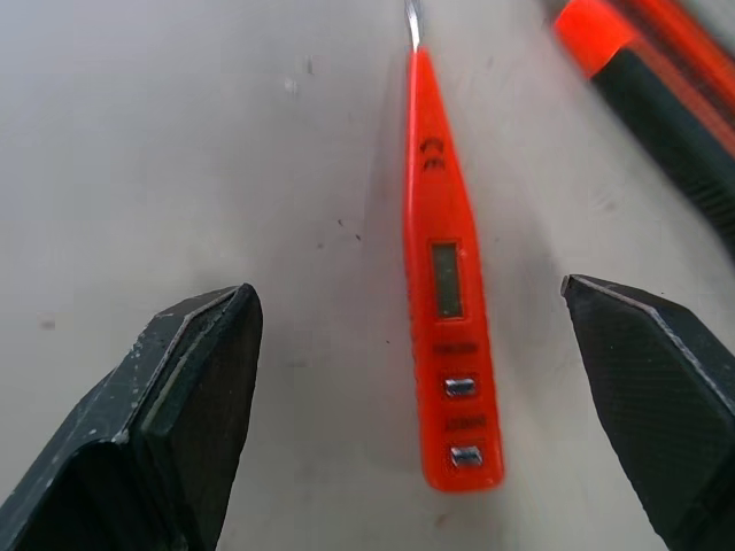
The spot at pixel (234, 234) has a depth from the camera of 105 millimeters.
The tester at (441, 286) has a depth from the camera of 100 millimeters.
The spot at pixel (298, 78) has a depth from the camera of 111 millimeters.
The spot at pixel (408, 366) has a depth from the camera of 102 millimeters.
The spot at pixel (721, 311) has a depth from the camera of 110 millimeters.
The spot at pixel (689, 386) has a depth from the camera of 63 millimeters.
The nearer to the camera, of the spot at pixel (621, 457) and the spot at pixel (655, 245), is the spot at pixel (621, 457).
